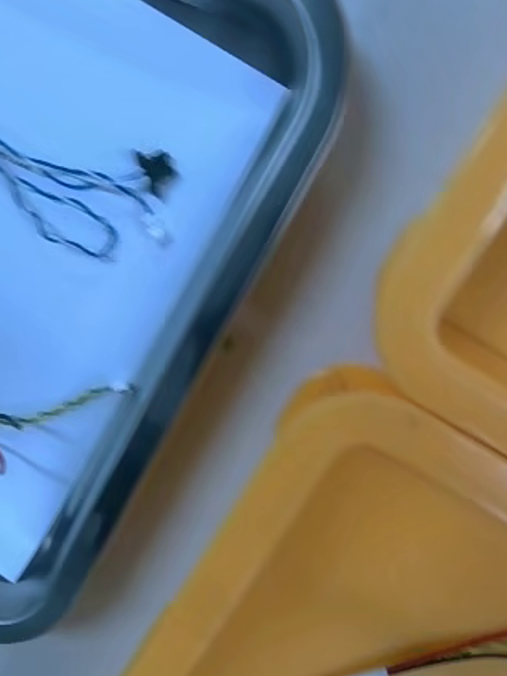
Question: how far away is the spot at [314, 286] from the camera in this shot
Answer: 0.224 m

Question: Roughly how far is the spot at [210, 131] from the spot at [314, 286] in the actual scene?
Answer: 0.062 m

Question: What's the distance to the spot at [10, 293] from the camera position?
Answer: 0.229 m

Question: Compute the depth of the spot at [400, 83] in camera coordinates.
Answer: 0.210 m

